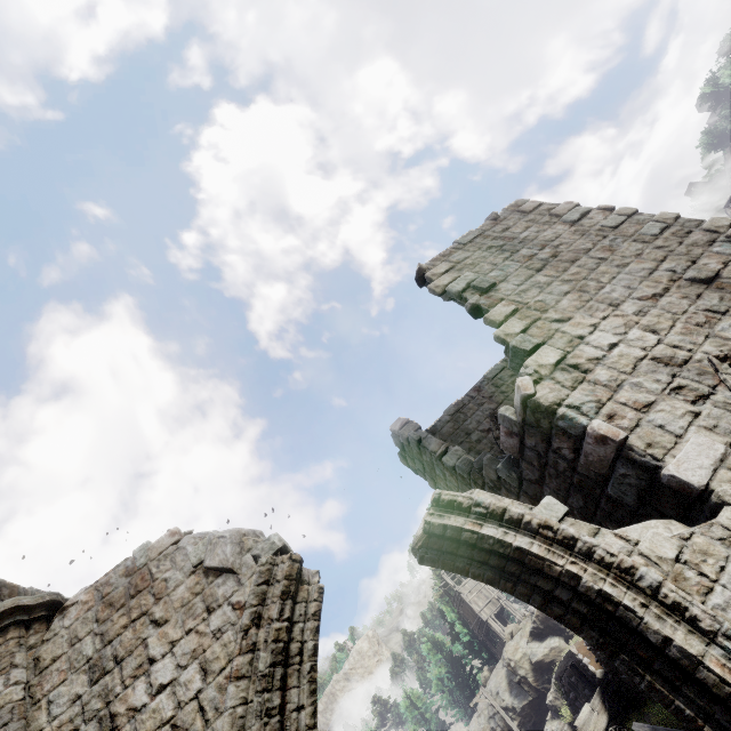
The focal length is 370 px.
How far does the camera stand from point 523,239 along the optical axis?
332 inches

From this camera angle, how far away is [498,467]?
699cm

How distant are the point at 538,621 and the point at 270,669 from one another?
33064mm

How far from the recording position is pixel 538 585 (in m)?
3.73

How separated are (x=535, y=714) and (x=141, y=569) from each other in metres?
36.1

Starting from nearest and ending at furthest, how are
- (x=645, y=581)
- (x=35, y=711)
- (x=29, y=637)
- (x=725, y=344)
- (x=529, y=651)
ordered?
1. (x=645, y=581)
2. (x=35, y=711)
3. (x=29, y=637)
4. (x=725, y=344)
5. (x=529, y=651)

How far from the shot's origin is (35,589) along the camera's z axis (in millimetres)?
5629

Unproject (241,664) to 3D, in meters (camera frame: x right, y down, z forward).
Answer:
(-1.20, 2.90, 3.54)

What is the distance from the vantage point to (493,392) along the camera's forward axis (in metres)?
12.5

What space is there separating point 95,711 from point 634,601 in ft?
17.6

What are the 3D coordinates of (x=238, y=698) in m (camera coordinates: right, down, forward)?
(-1.17, 3.06, 3.36)

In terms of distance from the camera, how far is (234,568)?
4426mm

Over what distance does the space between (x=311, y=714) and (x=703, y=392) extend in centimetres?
578

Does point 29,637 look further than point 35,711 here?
Yes

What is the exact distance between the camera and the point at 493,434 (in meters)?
11.2

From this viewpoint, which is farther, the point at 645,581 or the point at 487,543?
the point at 487,543

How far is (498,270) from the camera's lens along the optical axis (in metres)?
7.78

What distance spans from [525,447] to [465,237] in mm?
5548

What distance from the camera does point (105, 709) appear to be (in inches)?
147

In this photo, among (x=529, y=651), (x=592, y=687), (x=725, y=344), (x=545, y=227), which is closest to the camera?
(x=725, y=344)

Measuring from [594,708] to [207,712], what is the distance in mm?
21731

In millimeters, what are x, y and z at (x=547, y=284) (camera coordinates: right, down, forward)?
(3489, -1542, 7000)
